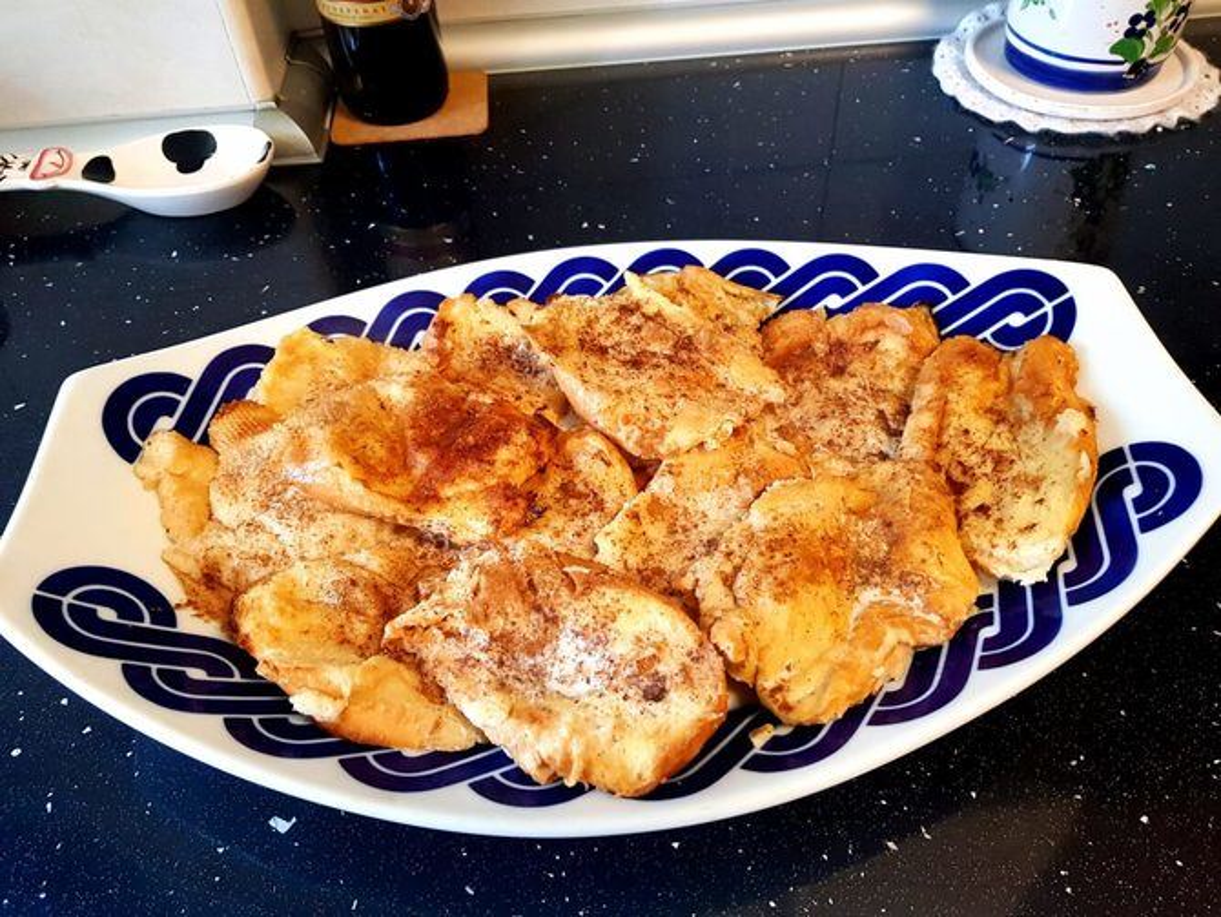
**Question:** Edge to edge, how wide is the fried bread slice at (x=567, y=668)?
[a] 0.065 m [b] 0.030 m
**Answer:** a

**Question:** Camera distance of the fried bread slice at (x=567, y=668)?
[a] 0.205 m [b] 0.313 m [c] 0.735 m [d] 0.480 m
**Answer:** d

